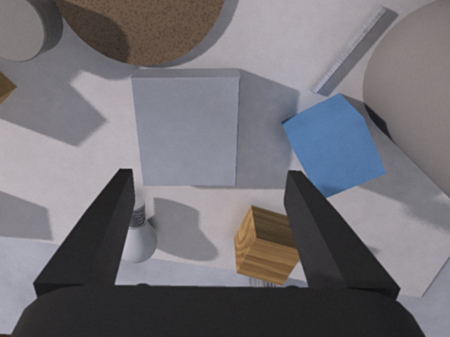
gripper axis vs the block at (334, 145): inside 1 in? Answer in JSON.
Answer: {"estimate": false}
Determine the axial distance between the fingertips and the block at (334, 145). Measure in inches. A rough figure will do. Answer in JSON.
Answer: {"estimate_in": 2}
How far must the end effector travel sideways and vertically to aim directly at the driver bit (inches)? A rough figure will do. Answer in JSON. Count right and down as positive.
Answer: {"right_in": 3, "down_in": -2}
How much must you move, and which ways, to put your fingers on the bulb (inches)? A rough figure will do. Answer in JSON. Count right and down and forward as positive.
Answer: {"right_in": -2, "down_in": 3, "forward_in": 3}
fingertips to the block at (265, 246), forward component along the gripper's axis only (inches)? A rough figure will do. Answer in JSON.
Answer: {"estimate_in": 2}
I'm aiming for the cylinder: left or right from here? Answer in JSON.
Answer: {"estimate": "left"}
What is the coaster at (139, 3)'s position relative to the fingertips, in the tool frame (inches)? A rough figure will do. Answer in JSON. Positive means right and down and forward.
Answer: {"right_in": -2, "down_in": -3, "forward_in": 3}
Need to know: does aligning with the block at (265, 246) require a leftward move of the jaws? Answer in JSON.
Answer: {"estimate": false}
